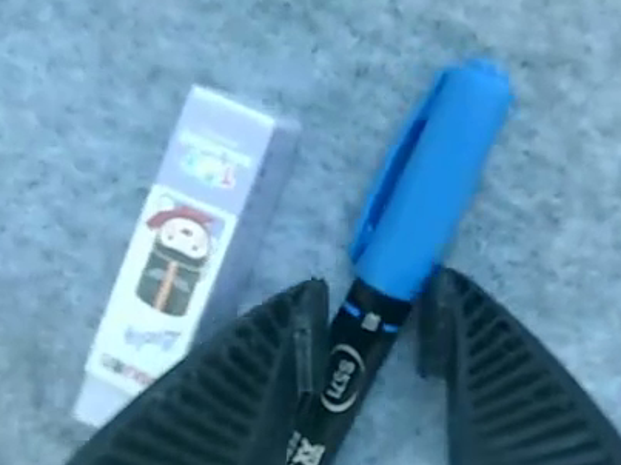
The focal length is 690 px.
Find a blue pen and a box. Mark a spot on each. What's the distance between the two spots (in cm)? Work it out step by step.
Blue pen: pixel (427, 180), depth: about 12.7 cm
Box: pixel (228, 157), depth: about 12.5 cm
Gap across the image: about 3.6 cm
Depth gap = 12.7 - 12.5 = 0.2 cm
Total distance = sqrt(gap across the image^2 + depth gap^2) = sqrt(3.6^2 + 0.2^2) = 3.6 cm
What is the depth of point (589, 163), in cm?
12.9
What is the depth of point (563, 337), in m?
0.132
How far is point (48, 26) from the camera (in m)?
0.143
